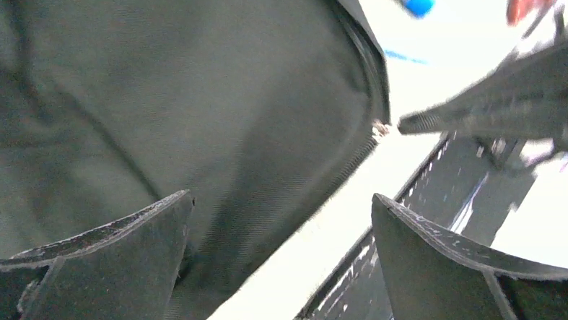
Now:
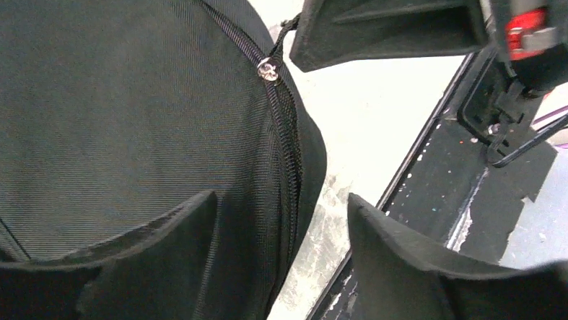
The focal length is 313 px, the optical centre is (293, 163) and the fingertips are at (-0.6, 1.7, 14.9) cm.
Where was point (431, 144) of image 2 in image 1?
[448, 148]
